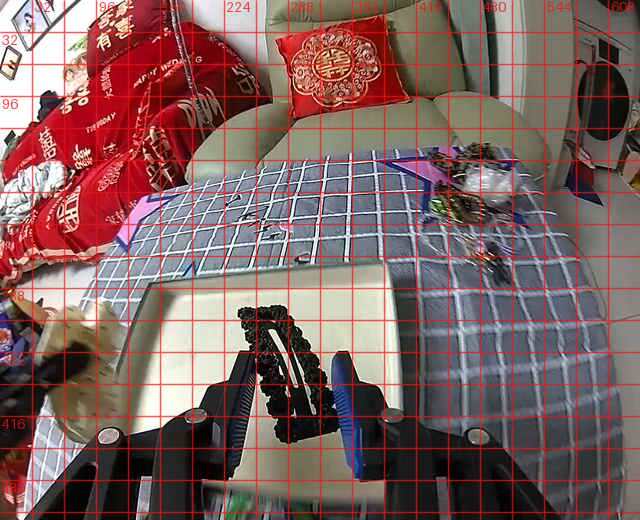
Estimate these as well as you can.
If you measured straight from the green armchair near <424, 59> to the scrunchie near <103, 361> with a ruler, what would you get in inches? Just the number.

46.9

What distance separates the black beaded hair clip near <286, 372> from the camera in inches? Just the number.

4.6

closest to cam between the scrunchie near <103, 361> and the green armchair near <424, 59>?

scrunchie

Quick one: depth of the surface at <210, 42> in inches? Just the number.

45.8

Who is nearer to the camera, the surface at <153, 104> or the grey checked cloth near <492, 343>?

grey checked cloth near <492, 343>

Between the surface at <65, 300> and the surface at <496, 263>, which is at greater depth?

surface at <65, 300>

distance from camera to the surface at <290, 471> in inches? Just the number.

7.8

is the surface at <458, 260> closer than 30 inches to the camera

yes

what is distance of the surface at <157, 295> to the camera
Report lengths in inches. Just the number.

13.2

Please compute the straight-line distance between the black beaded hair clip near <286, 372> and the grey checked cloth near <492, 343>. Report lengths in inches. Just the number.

8.5

